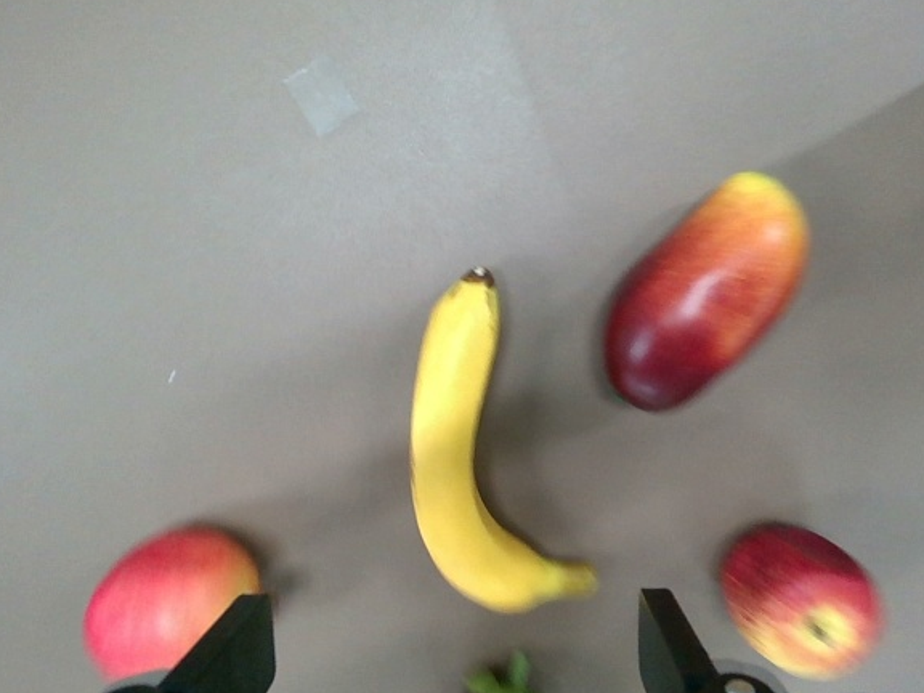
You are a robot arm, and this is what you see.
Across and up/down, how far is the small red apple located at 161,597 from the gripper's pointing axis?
Left by 0.150 m, down by 0.056 m.
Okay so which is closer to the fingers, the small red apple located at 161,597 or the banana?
The banana.
